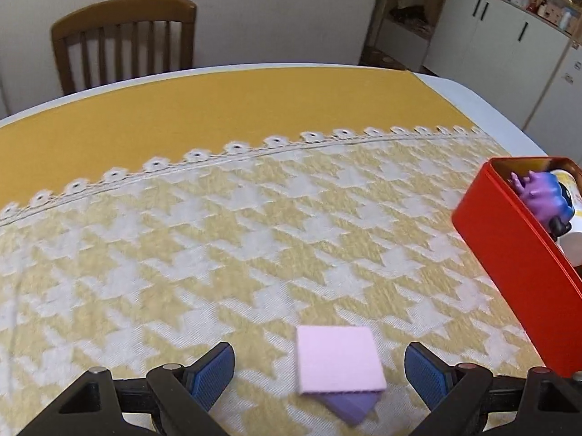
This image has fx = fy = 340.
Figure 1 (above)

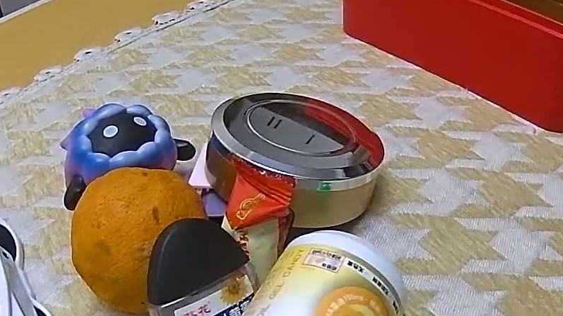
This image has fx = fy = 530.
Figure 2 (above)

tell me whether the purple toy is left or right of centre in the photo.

left

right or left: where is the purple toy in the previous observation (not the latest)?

right

